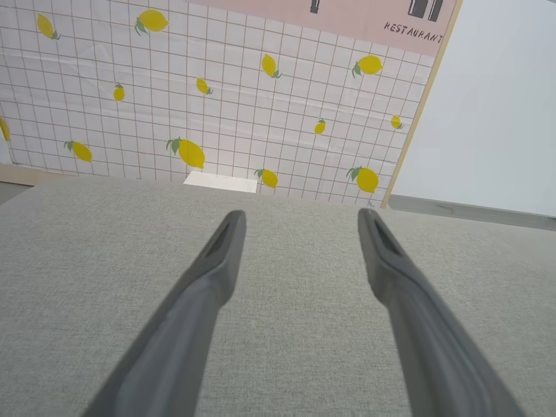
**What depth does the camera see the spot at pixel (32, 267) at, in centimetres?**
26.1 centimetres.

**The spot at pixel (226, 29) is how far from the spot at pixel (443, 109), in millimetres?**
804 millimetres.

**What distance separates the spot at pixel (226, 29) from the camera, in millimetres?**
728 millimetres.

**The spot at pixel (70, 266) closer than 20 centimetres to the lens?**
No.

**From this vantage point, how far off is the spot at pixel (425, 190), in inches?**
46.5 inches.

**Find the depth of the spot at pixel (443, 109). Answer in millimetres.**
998 millimetres.

